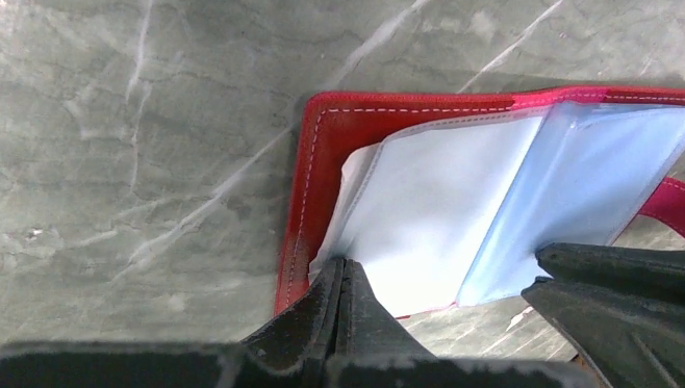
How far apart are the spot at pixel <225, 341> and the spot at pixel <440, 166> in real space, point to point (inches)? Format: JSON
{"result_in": 4}
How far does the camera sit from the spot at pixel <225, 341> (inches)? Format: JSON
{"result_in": 6}
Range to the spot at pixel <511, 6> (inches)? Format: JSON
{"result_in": 4}
